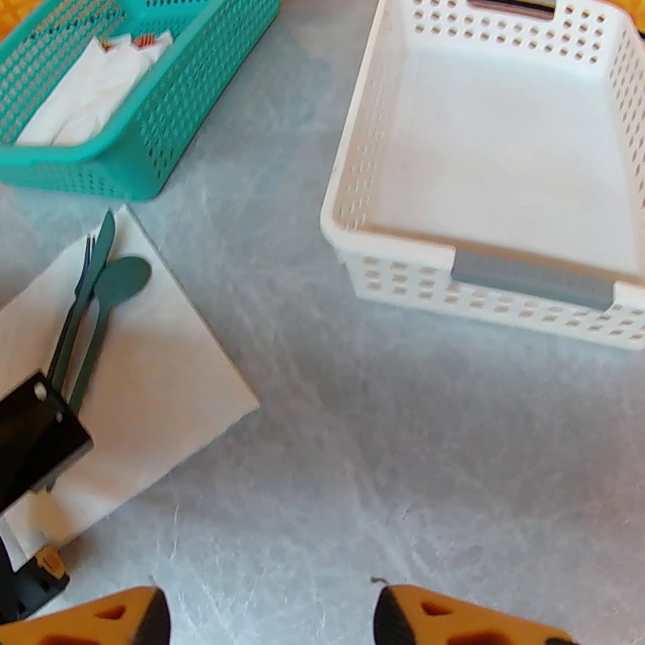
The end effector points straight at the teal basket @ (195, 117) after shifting 55 millimetres to the left and 74 millimetres up.
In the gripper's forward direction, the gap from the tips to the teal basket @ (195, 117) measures 357 millimetres.
